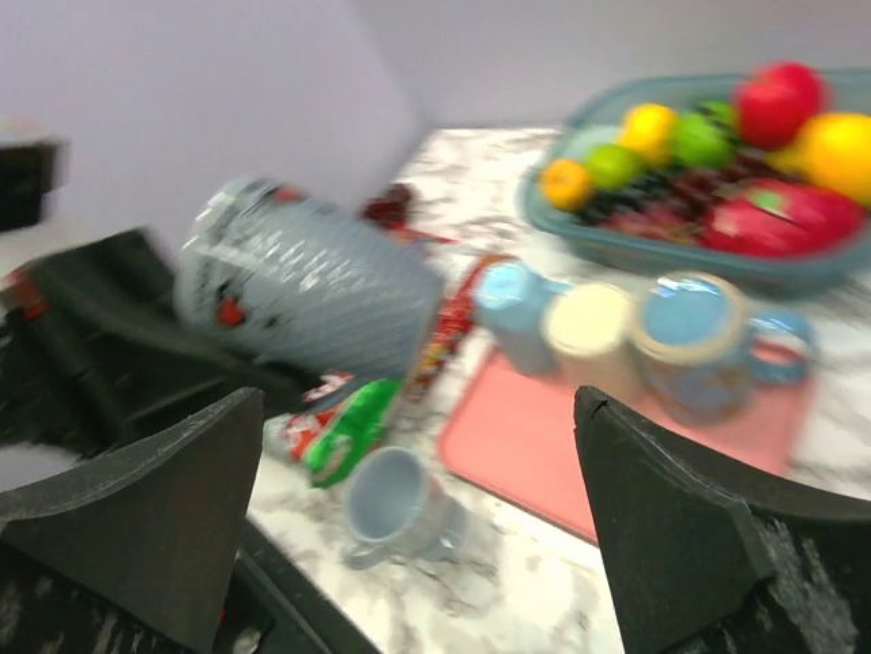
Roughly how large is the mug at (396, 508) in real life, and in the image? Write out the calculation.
True size ~ 11.3 cm
Edges: (344, 508), (463, 508)
Apparent size = 463 - 344 = 119 px
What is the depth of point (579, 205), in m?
0.61
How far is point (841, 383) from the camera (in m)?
0.43
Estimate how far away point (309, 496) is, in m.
0.63
